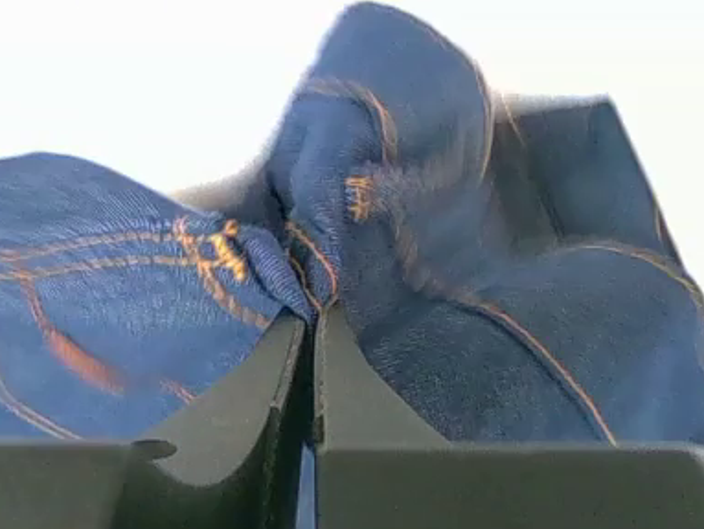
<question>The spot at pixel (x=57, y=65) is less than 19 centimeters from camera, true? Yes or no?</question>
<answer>No</answer>
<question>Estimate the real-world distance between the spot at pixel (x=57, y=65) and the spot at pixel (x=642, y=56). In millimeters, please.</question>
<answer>Somewhere around 302 millimeters.</answer>
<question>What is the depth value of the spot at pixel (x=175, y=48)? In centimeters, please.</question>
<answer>36.6 centimeters or so.</answer>
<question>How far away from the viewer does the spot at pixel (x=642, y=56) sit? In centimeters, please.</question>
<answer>About 29.5 centimeters.</answer>
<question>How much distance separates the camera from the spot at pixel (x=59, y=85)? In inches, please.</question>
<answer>The depth is 15.6 inches.</answer>
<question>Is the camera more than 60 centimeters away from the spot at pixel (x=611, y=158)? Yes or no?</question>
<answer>No</answer>
